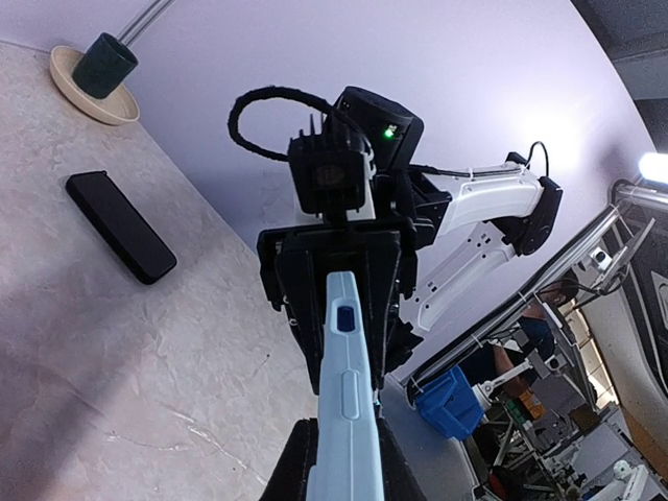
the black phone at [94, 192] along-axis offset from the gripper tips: 271 mm
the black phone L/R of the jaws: left
